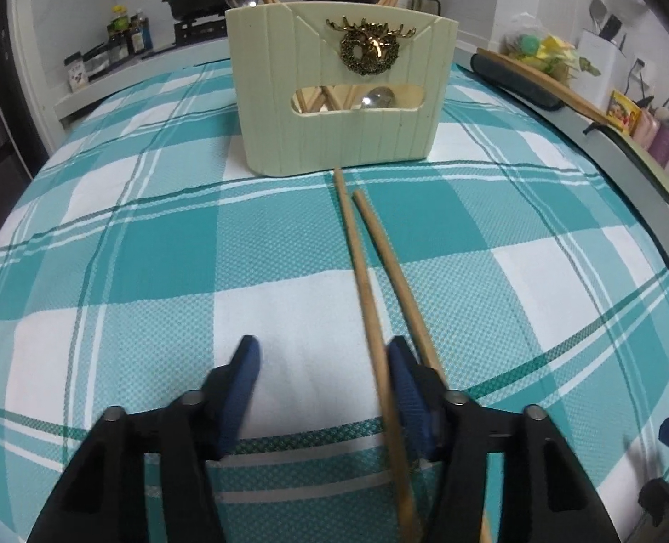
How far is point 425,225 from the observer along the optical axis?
0.567ft

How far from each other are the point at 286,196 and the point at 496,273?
0.468 feet

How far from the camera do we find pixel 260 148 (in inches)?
6.99

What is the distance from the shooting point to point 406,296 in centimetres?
13.8

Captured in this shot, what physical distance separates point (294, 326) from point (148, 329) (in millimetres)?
78

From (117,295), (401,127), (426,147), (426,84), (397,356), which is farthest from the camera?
(426,147)

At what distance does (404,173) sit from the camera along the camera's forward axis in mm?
205

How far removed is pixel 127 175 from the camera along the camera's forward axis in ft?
0.665

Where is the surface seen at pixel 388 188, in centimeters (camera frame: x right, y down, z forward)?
(3.9, -5.9, 19.3)

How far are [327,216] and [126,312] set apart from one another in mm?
132

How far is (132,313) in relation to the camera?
0.126m

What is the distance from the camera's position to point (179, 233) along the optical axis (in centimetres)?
16.1

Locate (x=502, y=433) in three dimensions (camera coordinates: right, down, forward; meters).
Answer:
(0.050, 0.048, 0.063)

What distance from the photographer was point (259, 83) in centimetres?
13.7

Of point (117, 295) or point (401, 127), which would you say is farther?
point (401, 127)

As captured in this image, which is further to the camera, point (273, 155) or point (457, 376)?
point (273, 155)

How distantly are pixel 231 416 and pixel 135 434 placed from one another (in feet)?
0.105
